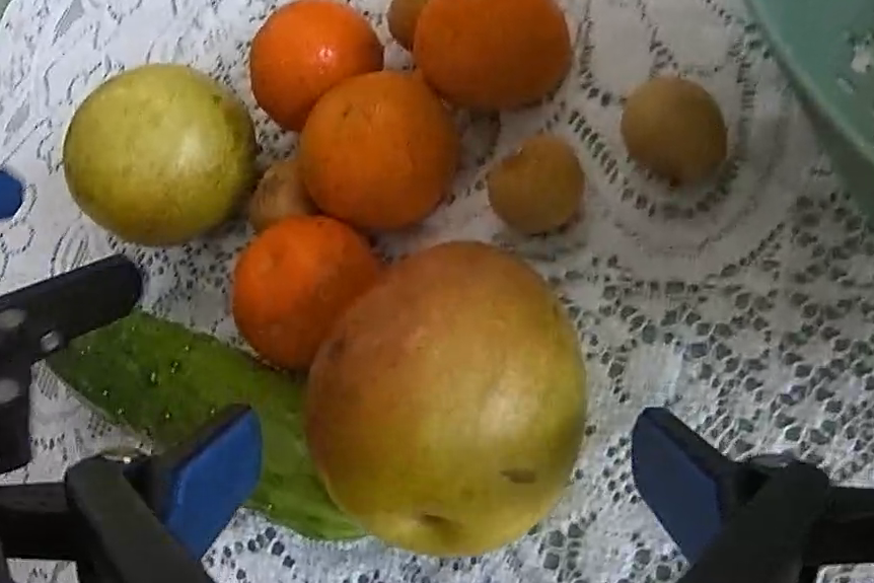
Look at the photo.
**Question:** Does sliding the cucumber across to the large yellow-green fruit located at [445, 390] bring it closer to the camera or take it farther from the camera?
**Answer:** Closer

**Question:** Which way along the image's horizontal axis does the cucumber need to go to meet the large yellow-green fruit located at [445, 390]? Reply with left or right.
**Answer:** Right

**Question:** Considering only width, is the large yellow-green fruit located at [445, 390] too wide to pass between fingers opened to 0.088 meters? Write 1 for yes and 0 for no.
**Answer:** 0

